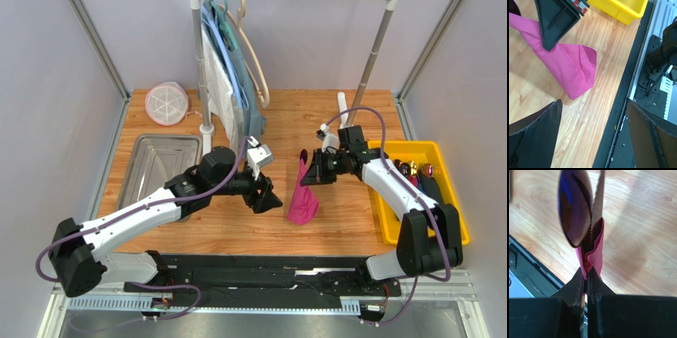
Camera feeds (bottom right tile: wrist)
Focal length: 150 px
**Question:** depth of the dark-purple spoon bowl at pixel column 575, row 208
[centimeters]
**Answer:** Relative to the camera, the dark-purple spoon bowl at pixel column 575, row 208 sits at a depth of 7.5 cm.

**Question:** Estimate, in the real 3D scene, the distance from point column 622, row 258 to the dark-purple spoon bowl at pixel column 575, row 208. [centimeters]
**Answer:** The direct distance between point column 622, row 258 and the dark-purple spoon bowl at pixel column 575, row 208 works out to 19.1 cm.

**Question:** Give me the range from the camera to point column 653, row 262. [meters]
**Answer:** Looking through the camera, point column 653, row 262 is about 0.224 m away.

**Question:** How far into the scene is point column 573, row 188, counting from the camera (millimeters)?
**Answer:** Point column 573, row 188 appears at a camera distance of 71 mm.

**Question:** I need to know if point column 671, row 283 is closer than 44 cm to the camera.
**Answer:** Yes.

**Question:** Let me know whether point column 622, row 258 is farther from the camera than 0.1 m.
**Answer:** Yes.

